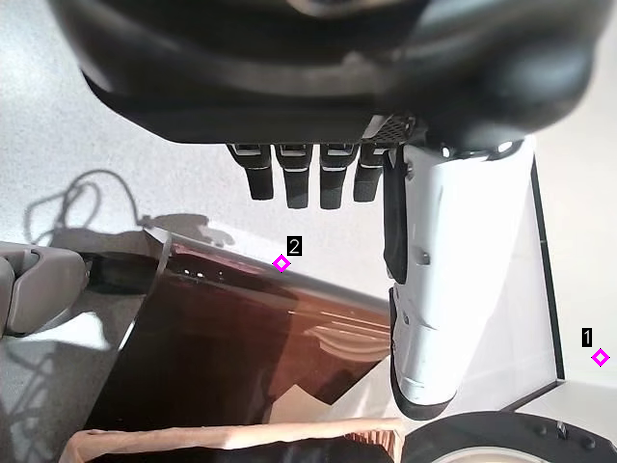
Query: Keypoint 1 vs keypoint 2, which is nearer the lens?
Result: keypoint 2
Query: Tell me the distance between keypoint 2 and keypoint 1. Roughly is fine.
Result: 146 cm
